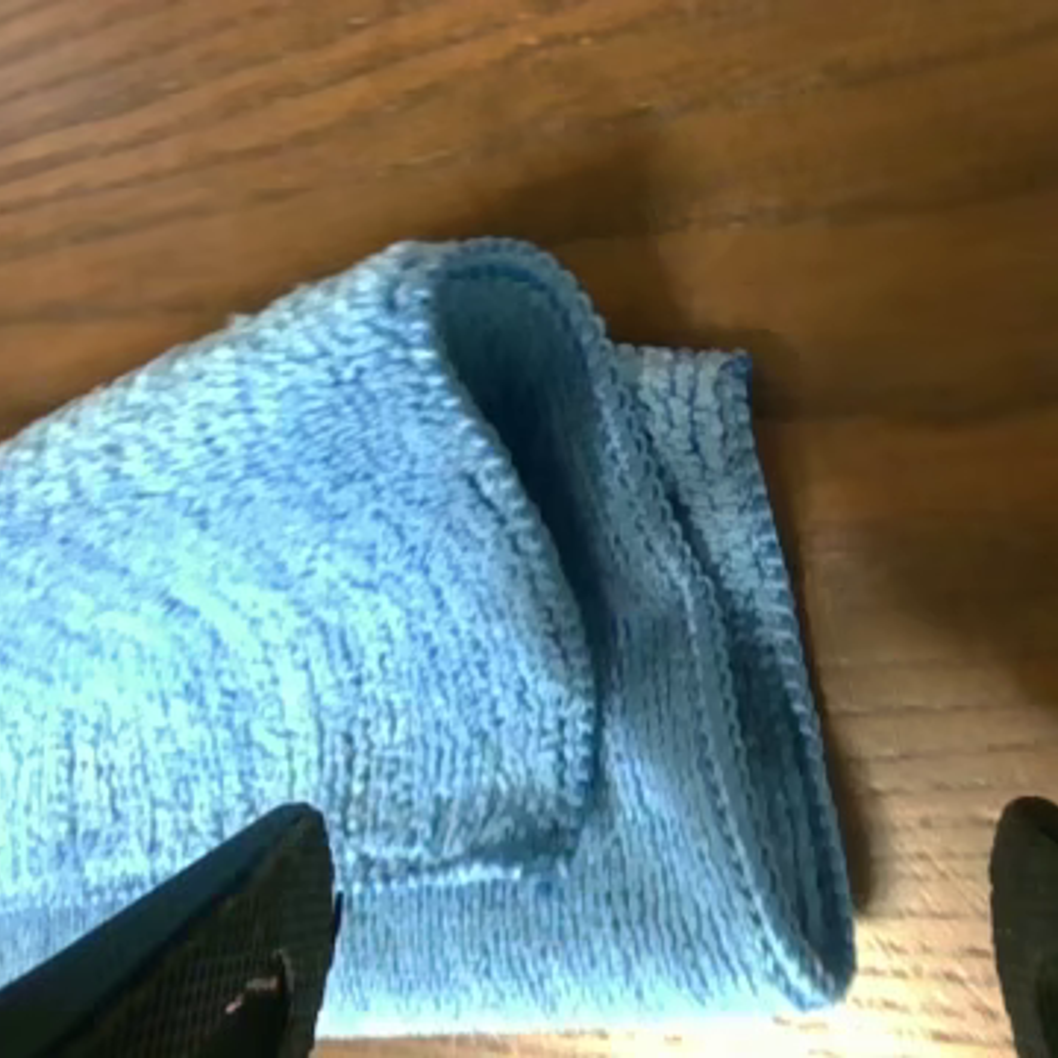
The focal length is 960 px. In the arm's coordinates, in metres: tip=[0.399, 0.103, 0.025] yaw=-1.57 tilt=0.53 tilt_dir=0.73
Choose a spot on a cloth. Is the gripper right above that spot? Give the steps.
Cloth: at (251, 677)
Spot straight below the gripper: (724, 796)
Gap right in the image ≈ -0.078 m
Gap up in the image ≈ 0.008 m
Image right, in the arm's axes = (cos(yaw), sin(yaw)) = (cos(-1.57), sin(-1.57)) = (0.001, -1.000)
Image up, in the arm's axes = (-sin(yaw), cos(yaw)) = (1.000, 0.001)
Move = gap right × image right + gap up × image up = -0.078 × (0.001, -1.000) + 0.008 × (1.000, 0.001) = (0.008, 0.078) m
New position = tip + move = (0.399, 0.103) + (0.008, 0.078) = (0.407, 0.181) m
Length of the move = √(0.008² + 0.078²) = 0.078 m
Lined up (within 0.02 m)? 0.078 ≥ 0.02, so no
